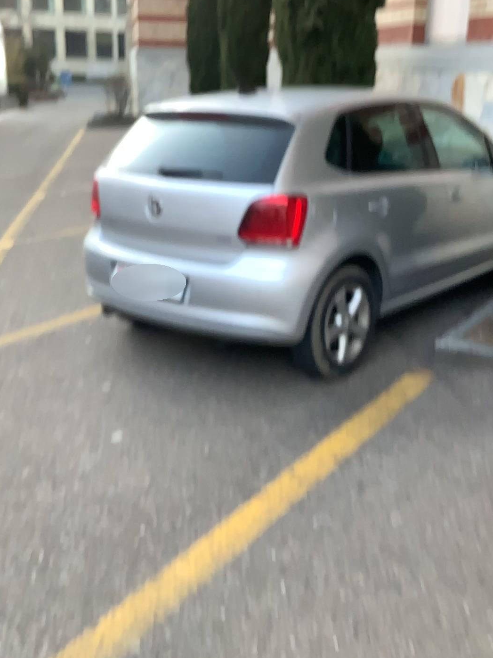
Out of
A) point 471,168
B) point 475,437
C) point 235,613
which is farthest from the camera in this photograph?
point 471,168

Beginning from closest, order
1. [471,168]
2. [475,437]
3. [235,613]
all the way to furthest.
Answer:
[235,613] < [475,437] < [471,168]

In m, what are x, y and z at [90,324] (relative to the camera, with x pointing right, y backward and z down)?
(-0.95, -4.69, -0.03)

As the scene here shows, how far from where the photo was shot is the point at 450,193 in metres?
4.52

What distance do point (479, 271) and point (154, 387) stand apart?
2.26 meters

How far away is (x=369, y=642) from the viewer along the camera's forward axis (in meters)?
2.15

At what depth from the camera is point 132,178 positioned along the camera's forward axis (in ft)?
12.7

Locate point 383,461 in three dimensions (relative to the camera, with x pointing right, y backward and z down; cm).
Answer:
(56, -310, 54)

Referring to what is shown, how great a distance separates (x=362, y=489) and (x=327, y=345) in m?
1.02

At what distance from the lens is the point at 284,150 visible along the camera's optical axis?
3.60 meters

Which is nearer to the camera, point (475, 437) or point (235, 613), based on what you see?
point (235, 613)

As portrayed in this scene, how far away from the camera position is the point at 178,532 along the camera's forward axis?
105 inches

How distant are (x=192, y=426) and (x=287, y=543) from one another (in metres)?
0.98

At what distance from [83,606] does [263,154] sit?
7.25 feet

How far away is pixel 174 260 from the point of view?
3.73 m

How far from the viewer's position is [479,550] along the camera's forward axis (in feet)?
8.27

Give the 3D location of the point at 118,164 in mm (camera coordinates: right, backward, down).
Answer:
(-669, -3979, -858)

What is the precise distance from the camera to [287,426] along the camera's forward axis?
341 cm

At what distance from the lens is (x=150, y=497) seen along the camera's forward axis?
2.89 meters

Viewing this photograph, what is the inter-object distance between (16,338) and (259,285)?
5.67 ft

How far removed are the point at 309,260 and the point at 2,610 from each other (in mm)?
1984
